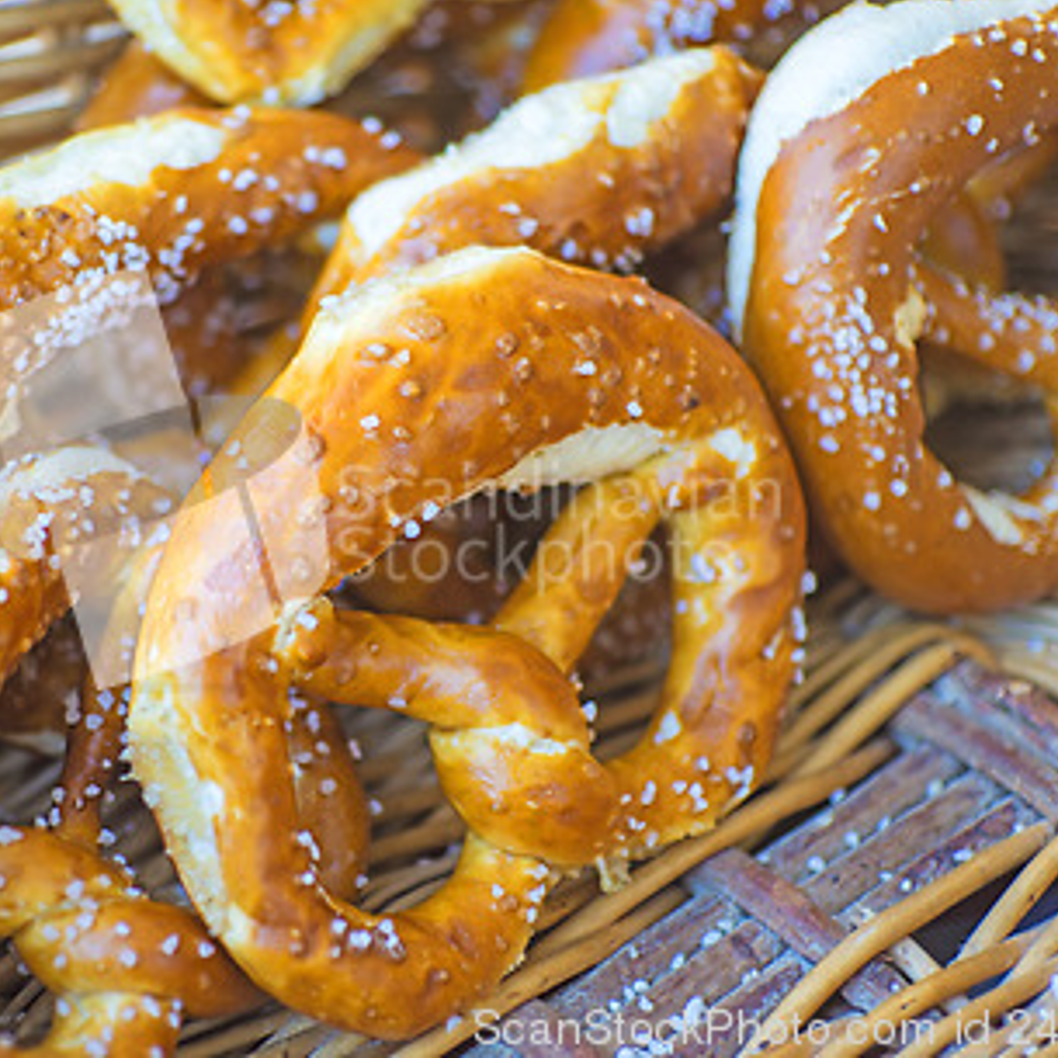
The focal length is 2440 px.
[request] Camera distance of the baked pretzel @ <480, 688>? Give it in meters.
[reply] around 0.408 meters
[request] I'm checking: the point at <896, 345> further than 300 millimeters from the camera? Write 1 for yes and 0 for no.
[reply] 1
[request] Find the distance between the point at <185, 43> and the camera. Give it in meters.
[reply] around 0.453 meters
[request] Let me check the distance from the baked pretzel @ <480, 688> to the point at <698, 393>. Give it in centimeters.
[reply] around 6.5 centimeters
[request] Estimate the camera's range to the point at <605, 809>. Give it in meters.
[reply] around 0.416 meters
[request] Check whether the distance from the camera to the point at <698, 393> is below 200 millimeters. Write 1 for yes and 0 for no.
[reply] 0
